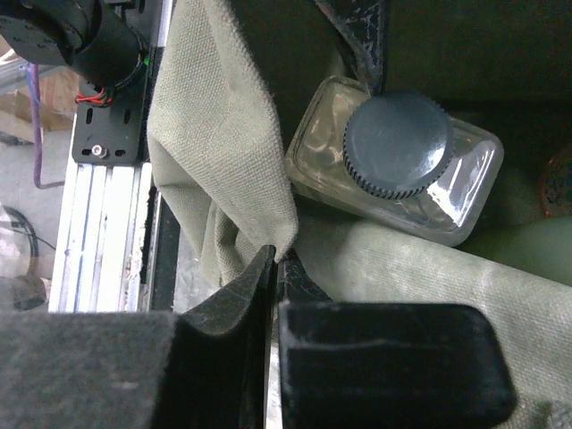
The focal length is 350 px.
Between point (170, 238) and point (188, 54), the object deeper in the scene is point (170, 238).
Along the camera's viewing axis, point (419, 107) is 11.3 centimetres out.
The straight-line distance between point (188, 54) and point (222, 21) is 2.1 centimetres.
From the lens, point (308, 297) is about 9.0 centimetres away.
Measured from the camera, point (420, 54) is 26.7 centimetres away.
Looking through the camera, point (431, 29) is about 23.8 centimetres away.
